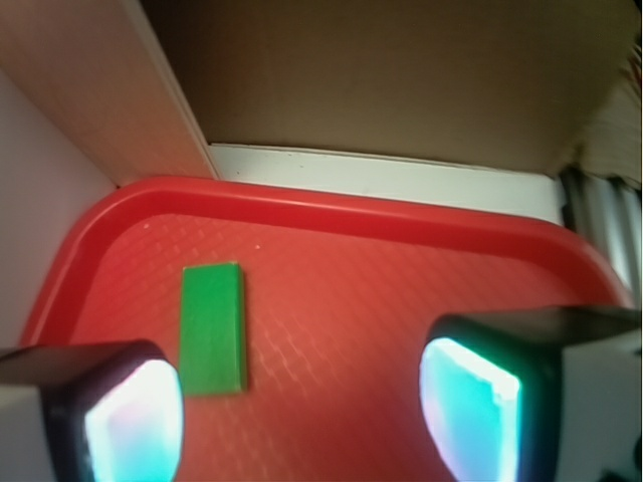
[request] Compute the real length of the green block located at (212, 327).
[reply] 2.5 inches
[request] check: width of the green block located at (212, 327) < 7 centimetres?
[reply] yes
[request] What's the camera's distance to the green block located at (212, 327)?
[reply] 6.3 inches
